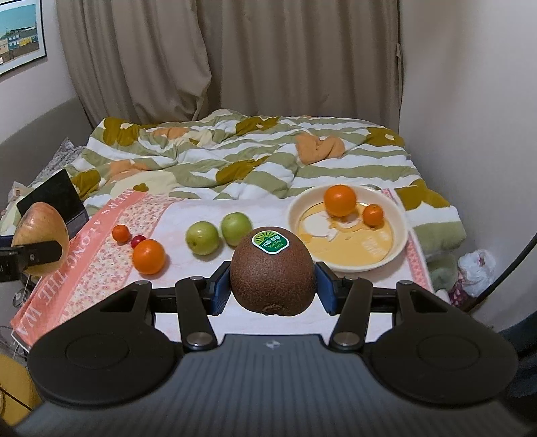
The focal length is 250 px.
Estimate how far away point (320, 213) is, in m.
0.45
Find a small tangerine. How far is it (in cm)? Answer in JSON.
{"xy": [120, 233], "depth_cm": 41.3}
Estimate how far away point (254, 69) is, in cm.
134.5
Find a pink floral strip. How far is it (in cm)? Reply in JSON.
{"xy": [99, 272], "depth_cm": 36.7}
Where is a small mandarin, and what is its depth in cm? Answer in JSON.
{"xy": [372, 215], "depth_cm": 39.7}
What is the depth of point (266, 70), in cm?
134.0
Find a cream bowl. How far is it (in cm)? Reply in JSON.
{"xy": [396, 249], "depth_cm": 33.7}
